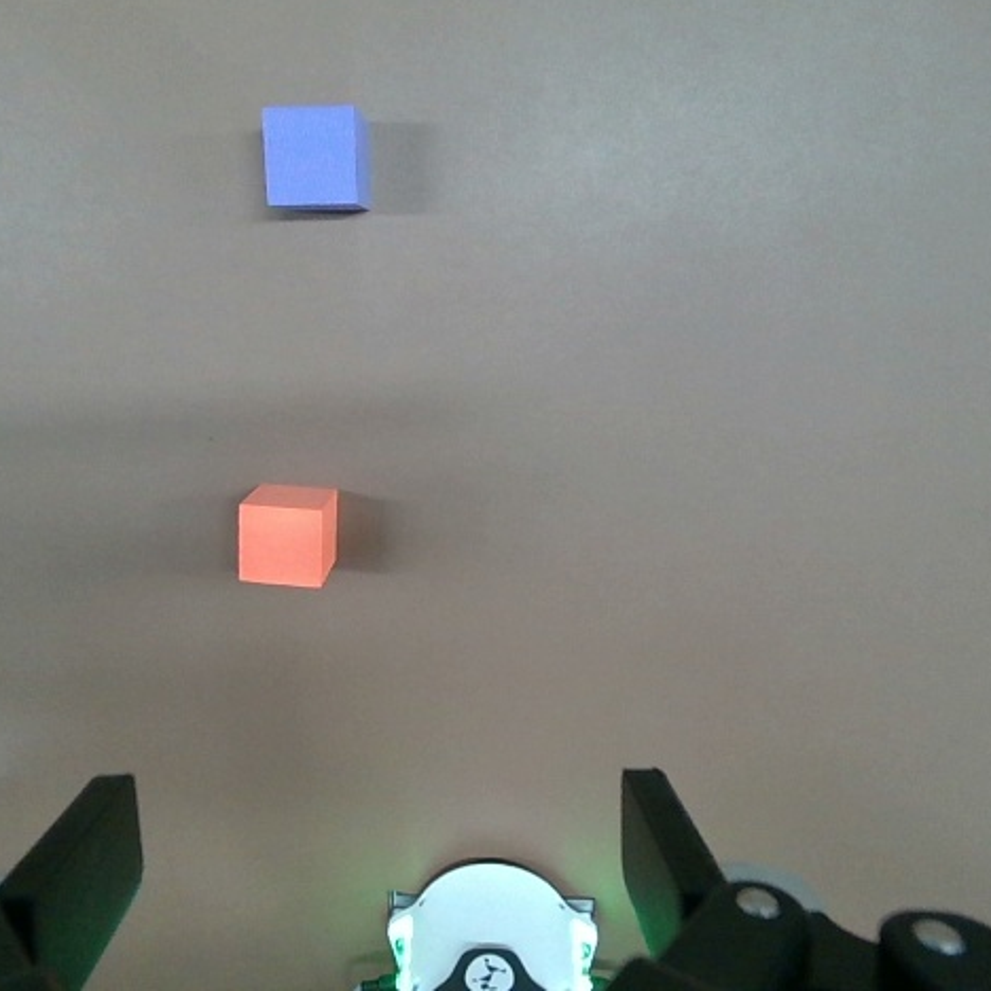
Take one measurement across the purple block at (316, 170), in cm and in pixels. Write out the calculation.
Actual span ≈ 6.5 cm
Endpoints: (316, 106), (316, 212)
Apparent span = 212 - 106 = 106 px
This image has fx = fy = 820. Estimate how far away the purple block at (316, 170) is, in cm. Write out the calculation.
Distance from the camera = focal length × actual span / apparent span = 820 × 6.5 / 106 = 50.3 cm
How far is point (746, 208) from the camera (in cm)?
57.5
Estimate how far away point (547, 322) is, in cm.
60.6
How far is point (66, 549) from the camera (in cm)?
68.1
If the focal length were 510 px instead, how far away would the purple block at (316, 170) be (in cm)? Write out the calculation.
Distance from the camera = focal length × actual span / apparent span = 510 × 6.5 / 106 = 31.3 cm
